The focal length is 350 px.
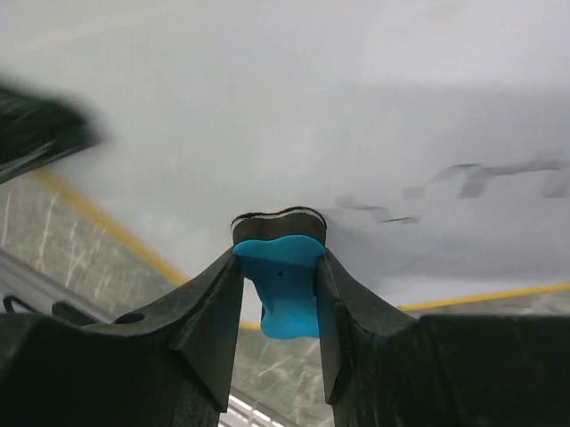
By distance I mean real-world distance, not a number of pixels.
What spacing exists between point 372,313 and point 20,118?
107 millimetres

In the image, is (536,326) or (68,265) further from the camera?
(68,265)

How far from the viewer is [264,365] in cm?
33.2

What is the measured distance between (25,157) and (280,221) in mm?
82

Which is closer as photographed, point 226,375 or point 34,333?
point 34,333

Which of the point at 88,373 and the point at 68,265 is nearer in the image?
the point at 88,373

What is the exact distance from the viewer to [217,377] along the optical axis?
99 mm

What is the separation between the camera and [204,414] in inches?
3.39

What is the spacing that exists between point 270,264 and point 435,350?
10.3 centimetres

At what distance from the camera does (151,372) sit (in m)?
0.056

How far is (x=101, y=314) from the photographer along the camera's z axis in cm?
43.0

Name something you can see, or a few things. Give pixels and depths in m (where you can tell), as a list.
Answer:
- white board (294, 107)
- eraser (283, 289): 0.141 m

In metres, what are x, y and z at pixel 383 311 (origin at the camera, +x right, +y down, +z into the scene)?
(0.021, 0.023, 0.080)

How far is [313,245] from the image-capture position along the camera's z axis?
0.416ft

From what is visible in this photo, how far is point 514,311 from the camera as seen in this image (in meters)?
0.225

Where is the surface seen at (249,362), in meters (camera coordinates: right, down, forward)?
(-0.041, 0.147, 0.340)

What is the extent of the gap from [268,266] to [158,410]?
72mm

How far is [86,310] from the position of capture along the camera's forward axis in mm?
440
